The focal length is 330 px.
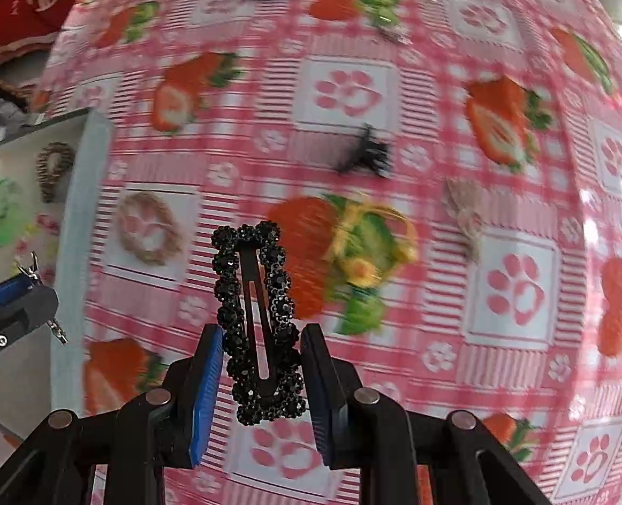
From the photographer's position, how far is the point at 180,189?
0.715ft

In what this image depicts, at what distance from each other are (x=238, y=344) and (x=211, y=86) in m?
0.210

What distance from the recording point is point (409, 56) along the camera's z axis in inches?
8.66

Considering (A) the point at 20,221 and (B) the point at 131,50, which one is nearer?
(A) the point at 20,221

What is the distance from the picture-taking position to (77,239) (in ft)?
0.660

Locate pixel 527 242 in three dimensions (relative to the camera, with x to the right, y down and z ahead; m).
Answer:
(0.146, -0.007, 0.186)

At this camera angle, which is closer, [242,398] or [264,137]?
[242,398]

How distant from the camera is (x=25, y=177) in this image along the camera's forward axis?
0.781 feet

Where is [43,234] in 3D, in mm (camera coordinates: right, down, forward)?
(-233, -16, 219)

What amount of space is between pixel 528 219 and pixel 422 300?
0.097 meters

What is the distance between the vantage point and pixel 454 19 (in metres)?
0.224

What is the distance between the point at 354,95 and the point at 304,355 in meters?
0.186

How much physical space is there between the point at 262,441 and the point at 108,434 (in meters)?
0.146

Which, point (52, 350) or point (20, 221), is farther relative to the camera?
point (20, 221)

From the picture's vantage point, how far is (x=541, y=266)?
0.598 feet

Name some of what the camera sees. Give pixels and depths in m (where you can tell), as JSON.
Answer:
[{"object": "yellow flower hair tie", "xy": [371, 240]}, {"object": "beige clip", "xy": [464, 214], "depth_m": 0.194}, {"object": "black beaded hair clip", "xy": [256, 315]}]

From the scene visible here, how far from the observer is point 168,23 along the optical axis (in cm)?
25.9

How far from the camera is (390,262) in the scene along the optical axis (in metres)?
0.194
